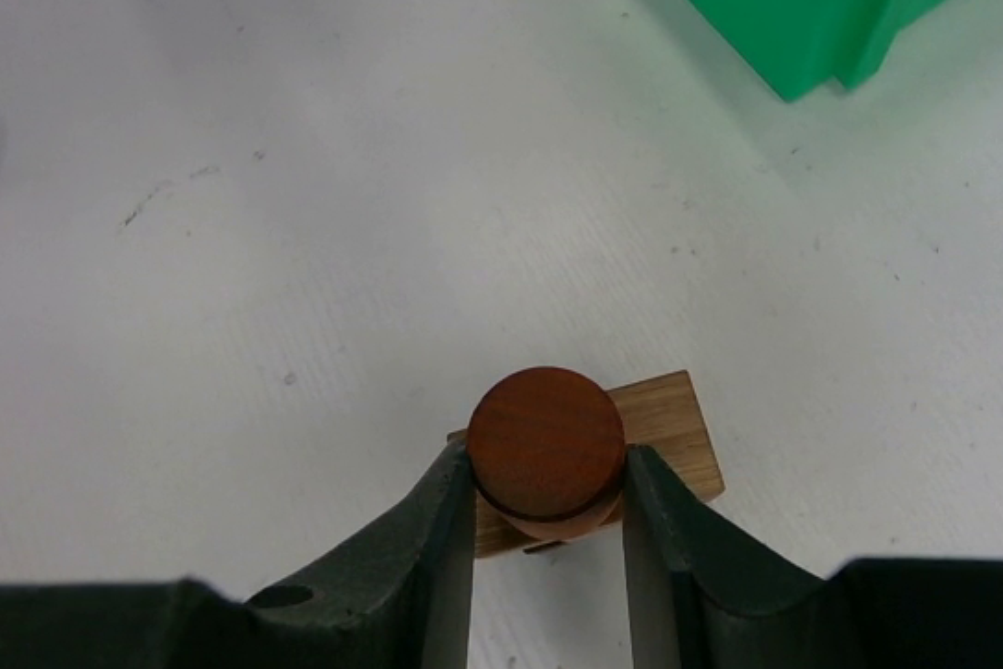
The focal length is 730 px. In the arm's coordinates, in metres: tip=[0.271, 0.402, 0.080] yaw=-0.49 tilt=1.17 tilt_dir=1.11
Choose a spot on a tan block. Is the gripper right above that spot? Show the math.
Tan block: pixel (675, 431)
Going straight down, the gripper lands at: (554, 442)
Error right in the image ≈ 0.028 m
Error up in the image ≈ 0.008 m
Image right, in the arm's axes = (cos(yaw), sin(yaw)) = (cos(-0.49), sin(-0.49)) = (0.882, -0.471)
Image up, in the arm's axes = (-sin(yaw), cos(yaw)) = (0.471, 0.882)
Move = error right * image right + error up * image up = 0.028 * (0.882, -0.471) + 0.008 * (0.471, 0.882) = (0.028, -0.006) m
Goal = tip + move = (0.271, 0.402) + (0.028, -0.006) = (0.299, 0.396) m
Length of the move = sqrt(0.028^2 + (-0.006)^2) = 0.029 m
Lined up (within 0.02 m)? 0.029 >= 0.02, so no
